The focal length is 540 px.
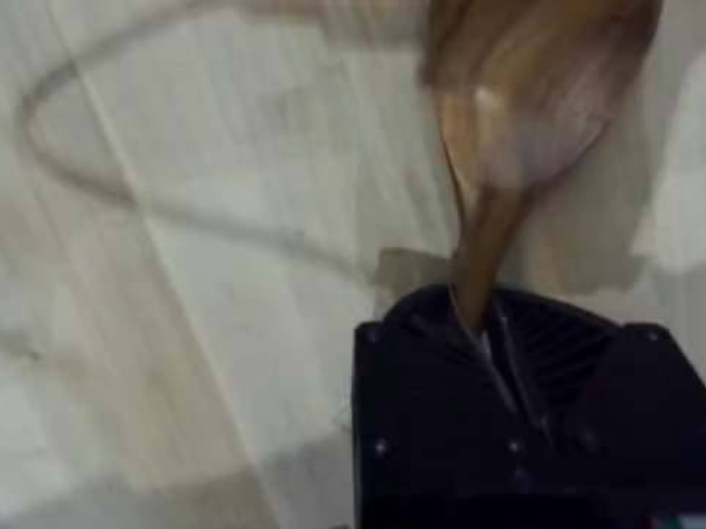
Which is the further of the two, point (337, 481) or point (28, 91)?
point (337, 481)

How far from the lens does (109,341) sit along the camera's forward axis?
22.6 cm

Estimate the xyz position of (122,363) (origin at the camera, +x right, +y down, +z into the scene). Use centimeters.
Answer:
(-9.9, 4.3, 22.9)

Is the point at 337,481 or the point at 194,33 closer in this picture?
the point at 194,33

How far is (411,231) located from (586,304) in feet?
0.239

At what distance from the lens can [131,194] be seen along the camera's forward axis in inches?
8.06

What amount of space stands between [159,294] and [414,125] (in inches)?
4.74

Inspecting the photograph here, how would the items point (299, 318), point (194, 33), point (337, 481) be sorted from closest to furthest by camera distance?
point (194, 33)
point (299, 318)
point (337, 481)

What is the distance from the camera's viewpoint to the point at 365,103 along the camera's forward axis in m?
0.189

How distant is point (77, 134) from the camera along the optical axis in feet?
0.654

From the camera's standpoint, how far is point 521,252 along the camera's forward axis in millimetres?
201

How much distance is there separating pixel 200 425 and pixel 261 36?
16.2 centimetres

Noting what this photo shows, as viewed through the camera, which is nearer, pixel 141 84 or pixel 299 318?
pixel 141 84

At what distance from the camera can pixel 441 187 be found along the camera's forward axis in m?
0.196

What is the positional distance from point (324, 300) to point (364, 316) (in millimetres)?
17

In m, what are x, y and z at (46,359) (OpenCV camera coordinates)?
(-0.133, 0.041, 0.231)

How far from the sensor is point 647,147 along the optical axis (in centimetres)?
18.7

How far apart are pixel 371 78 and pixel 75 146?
113 mm

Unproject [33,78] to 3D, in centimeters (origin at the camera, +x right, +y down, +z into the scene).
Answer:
(-11.6, -6.8, 19.4)

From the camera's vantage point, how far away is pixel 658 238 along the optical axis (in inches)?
7.72

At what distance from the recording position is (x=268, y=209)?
203 mm

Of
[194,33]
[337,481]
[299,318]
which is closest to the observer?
[194,33]

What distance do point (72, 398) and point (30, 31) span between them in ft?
0.493
